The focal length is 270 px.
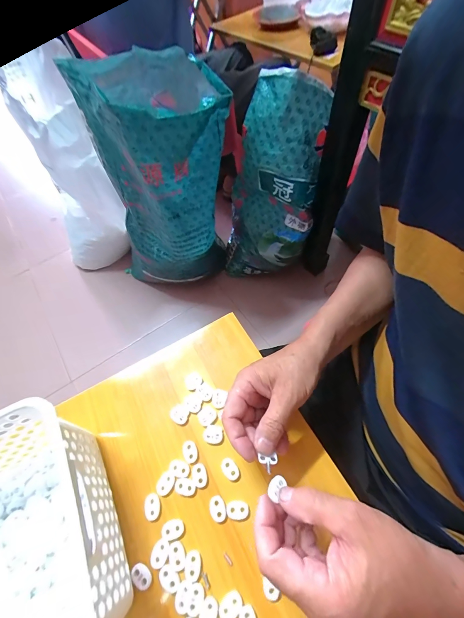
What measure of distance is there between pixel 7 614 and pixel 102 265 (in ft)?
3.40

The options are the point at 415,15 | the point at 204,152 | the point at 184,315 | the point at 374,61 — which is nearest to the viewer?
the point at 415,15

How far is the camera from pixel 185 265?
860 mm

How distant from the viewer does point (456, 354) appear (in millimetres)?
222

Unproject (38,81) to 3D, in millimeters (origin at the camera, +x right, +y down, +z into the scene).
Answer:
(-493, -581, 701)

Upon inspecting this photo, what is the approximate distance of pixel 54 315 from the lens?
1.07m

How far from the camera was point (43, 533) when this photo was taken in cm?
27.8

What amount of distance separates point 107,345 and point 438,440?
1047 mm

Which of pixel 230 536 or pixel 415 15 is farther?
pixel 415 15

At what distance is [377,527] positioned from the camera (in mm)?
194

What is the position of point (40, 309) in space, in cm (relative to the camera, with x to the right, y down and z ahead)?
(-75.9, 0.2, 108.7)

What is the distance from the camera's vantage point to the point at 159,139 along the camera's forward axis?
1.786 ft

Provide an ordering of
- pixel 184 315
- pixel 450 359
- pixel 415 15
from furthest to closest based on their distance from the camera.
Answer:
pixel 184 315
pixel 415 15
pixel 450 359

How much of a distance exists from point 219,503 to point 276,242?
27.40 inches

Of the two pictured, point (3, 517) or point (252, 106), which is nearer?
point (3, 517)

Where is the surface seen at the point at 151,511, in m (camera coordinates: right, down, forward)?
(-0.087, 0.217, 0.295)

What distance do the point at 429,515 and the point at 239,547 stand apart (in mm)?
224

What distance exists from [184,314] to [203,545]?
0.78m

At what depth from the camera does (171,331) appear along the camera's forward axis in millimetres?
1024

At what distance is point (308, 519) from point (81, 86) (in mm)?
789

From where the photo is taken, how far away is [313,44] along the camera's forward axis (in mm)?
824

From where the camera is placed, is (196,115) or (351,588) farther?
(196,115)

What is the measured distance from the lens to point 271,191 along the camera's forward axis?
2.442ft
